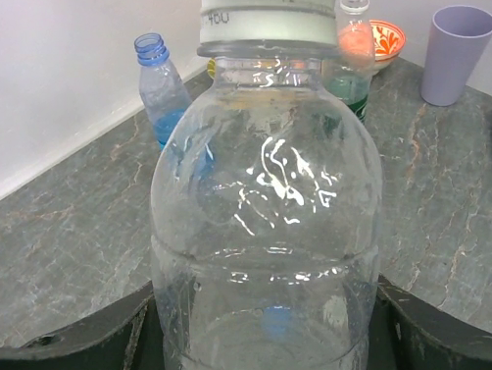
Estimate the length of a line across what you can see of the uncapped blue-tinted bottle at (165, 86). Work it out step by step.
Actual size ≈ 4.9 cm
Edges: (140, 96), (181, 81)
Size in pixels = √((181 − 140)² + (96 − 81)²) = 44 px
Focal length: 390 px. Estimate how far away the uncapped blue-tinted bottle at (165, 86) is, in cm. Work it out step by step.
Distance from the camera = focal length × actual size / size in pixels = 390 × 4.9 / 44 = 43.4 cm
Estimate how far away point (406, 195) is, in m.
0.53
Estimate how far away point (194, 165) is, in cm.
8.0
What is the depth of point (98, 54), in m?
0.59
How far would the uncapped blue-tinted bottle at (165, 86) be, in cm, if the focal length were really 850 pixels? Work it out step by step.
Distance from the camera = focal length × actual size / size in pixels = 850 × 4.9 / 44 = 94.7 cm
